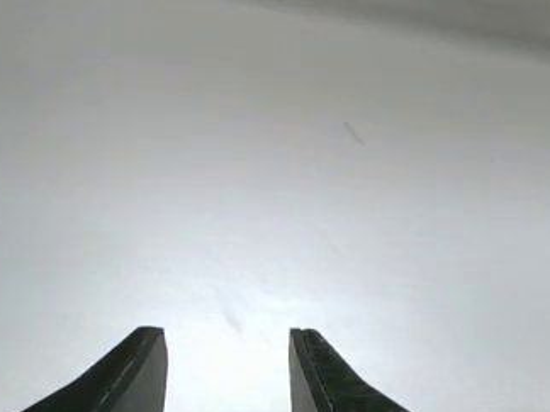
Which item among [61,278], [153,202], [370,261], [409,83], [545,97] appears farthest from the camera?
[545,97]

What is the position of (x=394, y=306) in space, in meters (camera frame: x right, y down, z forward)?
(0.072, 0.061, 0.401)

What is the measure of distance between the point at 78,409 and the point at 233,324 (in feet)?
0.911

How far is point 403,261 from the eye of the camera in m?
0.413

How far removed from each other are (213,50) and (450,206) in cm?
18.2

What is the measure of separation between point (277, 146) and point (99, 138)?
107mm

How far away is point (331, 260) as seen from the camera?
398 millimetres

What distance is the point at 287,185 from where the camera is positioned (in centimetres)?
40.7

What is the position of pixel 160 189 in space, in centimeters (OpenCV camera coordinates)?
(-6.6, -0.9, 38.2)

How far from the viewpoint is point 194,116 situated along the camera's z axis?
15.94 inches

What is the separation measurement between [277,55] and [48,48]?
0.466 ft

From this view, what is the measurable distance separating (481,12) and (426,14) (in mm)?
48

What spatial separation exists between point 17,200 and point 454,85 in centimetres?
30.1

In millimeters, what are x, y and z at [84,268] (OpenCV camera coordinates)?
(-103, 34, 352)

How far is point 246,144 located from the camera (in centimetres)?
40.8

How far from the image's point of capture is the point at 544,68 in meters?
0.509

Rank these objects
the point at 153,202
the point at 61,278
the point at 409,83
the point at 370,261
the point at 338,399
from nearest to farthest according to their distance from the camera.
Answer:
1. the point at 338,399
2. the point at 61,278
3. the point at 153,202
4. the point at 370,261
5. the point at 409,83

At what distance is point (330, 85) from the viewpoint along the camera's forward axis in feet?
1.455

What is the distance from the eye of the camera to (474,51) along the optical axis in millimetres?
493

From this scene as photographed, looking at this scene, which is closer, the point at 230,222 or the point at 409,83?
the point at 230,222

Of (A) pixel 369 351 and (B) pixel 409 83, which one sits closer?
(A) pixel 369 351

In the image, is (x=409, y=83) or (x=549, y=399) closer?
(x=549, y=399)

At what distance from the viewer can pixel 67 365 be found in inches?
13.05
